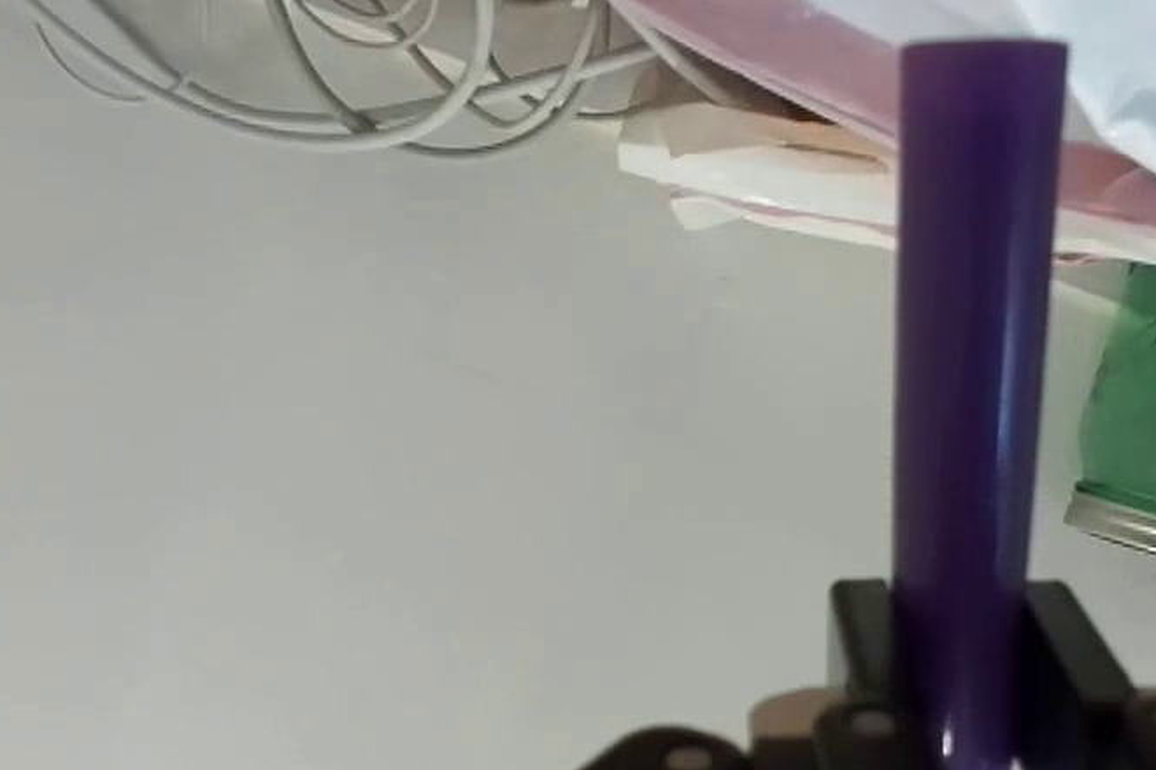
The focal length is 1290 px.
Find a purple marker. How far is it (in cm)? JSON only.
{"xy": [981, 86], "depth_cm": 12.9}
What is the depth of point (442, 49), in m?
0.480
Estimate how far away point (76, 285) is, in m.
0.549
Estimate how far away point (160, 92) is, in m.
0.498
